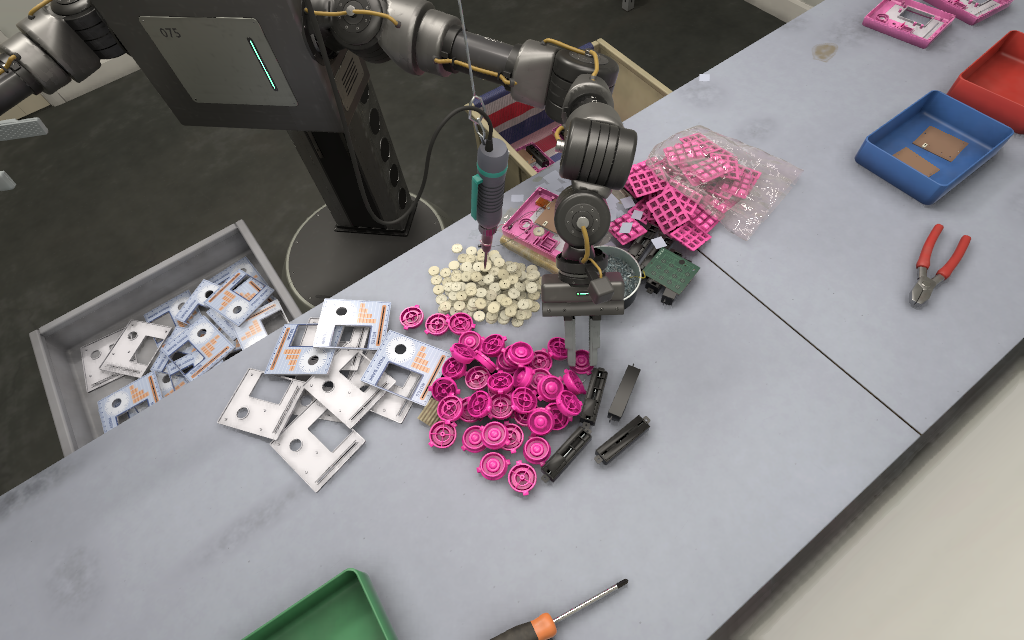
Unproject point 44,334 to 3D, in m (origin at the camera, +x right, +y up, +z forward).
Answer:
(-0.849, -0.026, 1.002)

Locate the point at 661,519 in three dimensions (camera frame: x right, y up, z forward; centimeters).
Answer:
(19.3, -25.7, 71.1)

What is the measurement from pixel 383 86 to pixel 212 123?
1453mm

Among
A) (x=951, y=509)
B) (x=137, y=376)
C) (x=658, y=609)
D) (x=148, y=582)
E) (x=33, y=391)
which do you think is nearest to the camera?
(x=951, y=509)

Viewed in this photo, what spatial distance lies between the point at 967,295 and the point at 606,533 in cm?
66.3

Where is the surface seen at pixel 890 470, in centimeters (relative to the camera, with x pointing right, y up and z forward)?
(62.3, -24.8, 90.9)

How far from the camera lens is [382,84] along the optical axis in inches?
94.92

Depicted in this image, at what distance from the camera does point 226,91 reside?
1015 mm

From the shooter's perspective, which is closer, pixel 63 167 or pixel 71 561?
pixel 71 561

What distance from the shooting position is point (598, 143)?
65.3cm

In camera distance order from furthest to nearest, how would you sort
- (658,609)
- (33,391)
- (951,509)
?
(33,391)
(658,609)
(951,509)

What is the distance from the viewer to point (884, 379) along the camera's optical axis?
0.782 m

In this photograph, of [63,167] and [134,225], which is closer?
[134,225]

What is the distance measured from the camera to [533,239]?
92.5 cm

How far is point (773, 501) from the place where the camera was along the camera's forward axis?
71.1 cm

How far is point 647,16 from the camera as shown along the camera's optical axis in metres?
2.508

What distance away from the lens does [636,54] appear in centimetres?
237.7

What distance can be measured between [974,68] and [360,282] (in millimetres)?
1221

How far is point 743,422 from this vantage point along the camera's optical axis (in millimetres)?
767

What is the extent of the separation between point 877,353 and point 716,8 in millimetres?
2271

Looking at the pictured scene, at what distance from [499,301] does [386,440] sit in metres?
0.274

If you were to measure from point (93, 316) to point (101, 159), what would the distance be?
1.704 metres

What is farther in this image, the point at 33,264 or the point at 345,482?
the point at 33,264
